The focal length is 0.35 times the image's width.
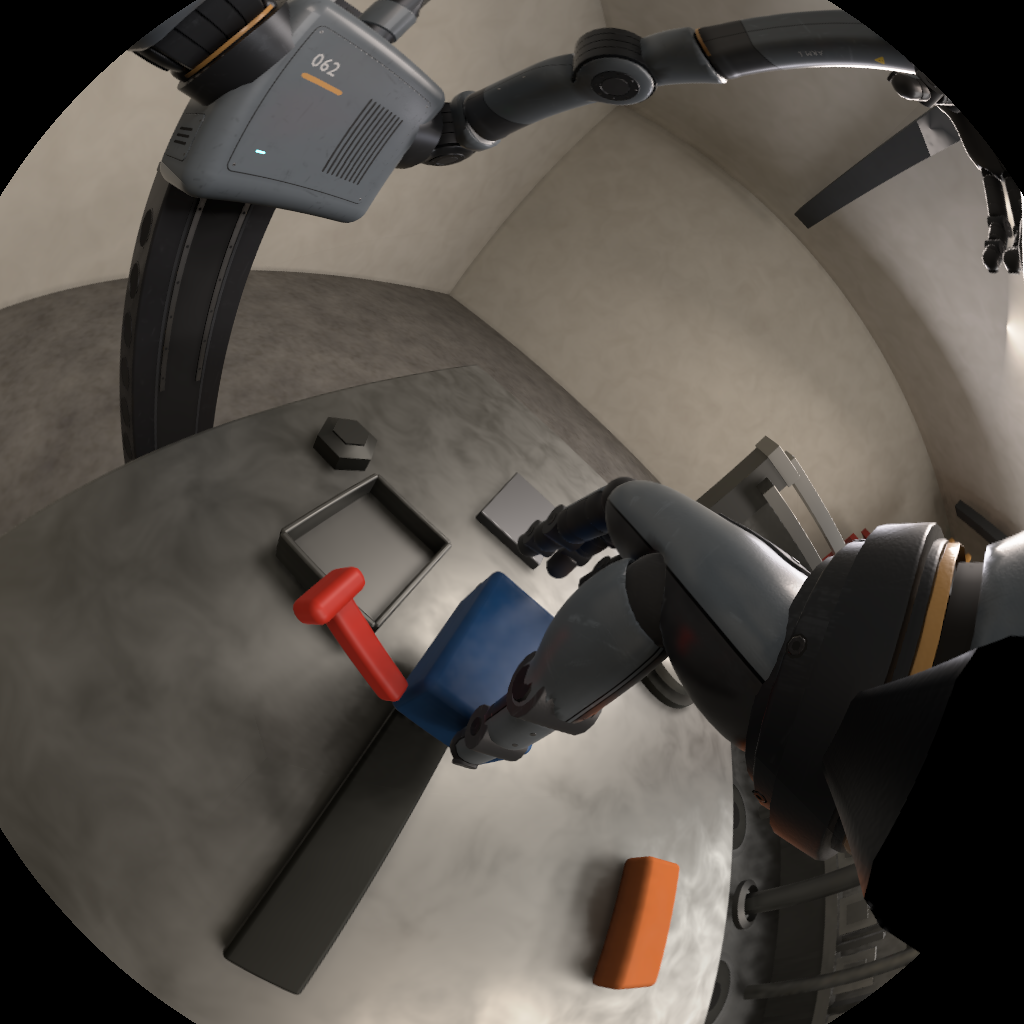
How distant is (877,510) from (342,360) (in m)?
7.415

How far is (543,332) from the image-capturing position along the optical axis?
15.329 ft

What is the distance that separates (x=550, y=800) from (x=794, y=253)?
19.676 feet

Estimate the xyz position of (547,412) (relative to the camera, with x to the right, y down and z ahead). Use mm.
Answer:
(366, -1025, 3630)

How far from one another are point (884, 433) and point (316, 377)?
702.5cm

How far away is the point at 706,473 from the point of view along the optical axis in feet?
15.611

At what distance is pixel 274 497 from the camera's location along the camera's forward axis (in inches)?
8.80

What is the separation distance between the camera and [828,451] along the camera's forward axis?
3.906 metres

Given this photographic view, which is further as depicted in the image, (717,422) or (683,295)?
(717,422)

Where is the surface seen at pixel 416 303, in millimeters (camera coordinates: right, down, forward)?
(-1072, -2342, 3516)

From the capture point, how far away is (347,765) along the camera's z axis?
0.147m

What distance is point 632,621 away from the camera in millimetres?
79

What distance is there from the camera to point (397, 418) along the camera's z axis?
38.5 centimetres

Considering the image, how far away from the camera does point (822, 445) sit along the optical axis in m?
3.915

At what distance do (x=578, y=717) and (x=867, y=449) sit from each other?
656.4 centimetres

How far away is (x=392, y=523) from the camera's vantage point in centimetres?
27.5

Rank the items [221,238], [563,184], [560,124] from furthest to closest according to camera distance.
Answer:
[563,184], [560,124], [221,238]

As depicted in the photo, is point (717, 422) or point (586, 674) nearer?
point (586, 674)

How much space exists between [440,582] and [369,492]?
0.305ft

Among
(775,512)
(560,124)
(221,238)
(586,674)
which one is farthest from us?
(560,124)

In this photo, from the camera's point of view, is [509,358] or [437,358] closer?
[437,358]

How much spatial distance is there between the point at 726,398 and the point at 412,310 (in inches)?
162.73

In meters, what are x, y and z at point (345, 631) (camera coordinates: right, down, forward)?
(-0.060, 0.043, 0.116)
